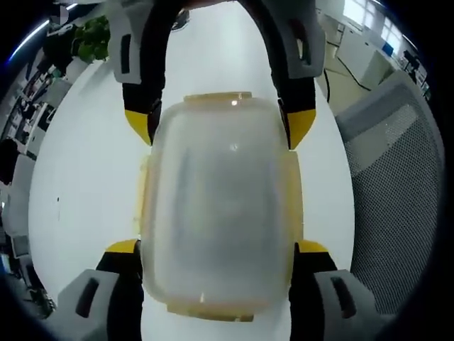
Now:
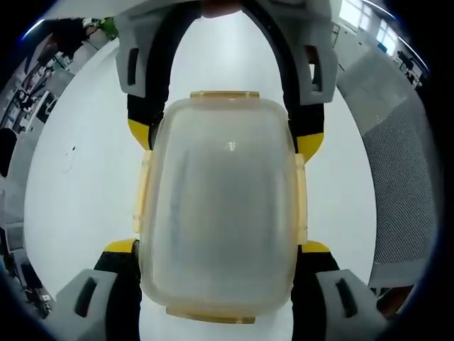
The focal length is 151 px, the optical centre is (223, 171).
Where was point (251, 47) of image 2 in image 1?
[223, 73]
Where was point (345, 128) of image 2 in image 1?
[329, 211]
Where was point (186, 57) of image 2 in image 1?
hidden
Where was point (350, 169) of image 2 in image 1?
hidden
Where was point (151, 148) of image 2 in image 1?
moved
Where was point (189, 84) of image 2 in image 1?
[139, 149]
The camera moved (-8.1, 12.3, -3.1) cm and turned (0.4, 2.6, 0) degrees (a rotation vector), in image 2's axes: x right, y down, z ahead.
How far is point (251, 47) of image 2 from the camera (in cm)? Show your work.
In image 1: (223, 73)
Lens distortion: too large to triangulate
Estimated depth: about 27.6 cm
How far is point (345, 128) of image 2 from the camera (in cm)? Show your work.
In image 1: (329, 211)
Lens distortion: too large to triangulate
Estimated depth: about 18.5 cm
